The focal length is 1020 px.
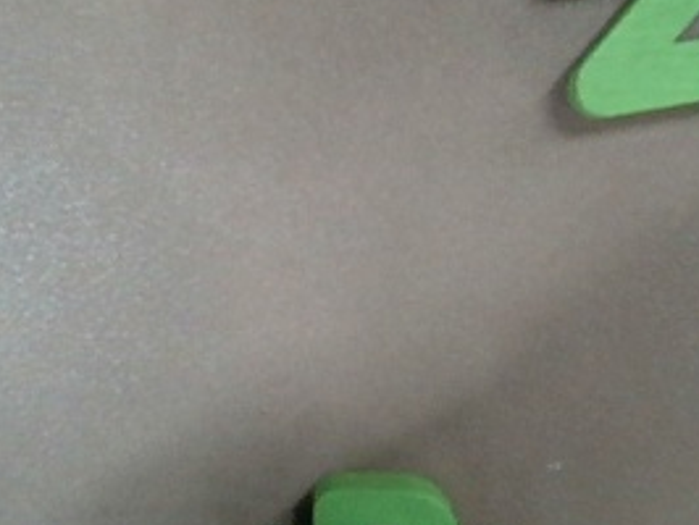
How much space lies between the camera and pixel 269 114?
0.154m

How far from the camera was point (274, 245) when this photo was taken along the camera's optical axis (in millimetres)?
157

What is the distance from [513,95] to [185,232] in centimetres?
5.4

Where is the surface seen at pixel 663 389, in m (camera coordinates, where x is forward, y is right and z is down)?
(0.159, 0.050, 0.020)

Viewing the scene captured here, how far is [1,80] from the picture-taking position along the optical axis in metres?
0.154

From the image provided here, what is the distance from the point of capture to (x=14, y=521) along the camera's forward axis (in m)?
0.164

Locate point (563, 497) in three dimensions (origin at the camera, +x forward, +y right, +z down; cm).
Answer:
(16.2, 3.4, 3.8)

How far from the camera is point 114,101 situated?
0.154 metres

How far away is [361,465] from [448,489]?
0.047 ft

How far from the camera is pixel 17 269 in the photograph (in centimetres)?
15.8

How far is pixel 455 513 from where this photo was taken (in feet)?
0.532

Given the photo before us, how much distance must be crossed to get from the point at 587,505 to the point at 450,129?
64mm

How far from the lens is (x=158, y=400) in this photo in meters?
0.160

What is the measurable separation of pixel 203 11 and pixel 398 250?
4.6 cm

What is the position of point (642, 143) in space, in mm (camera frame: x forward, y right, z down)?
(153, 45, -18)

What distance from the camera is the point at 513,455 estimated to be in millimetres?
161

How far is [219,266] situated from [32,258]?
2.8 centimetres

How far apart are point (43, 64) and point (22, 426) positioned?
55 mm
